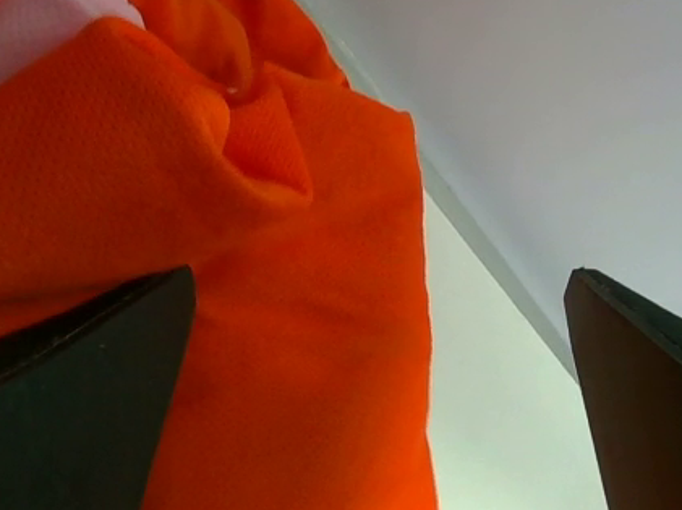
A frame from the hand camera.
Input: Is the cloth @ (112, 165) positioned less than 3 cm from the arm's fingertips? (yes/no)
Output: No.
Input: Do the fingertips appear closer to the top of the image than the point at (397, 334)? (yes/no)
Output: Yes.
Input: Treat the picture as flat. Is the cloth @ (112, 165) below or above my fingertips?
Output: Above.
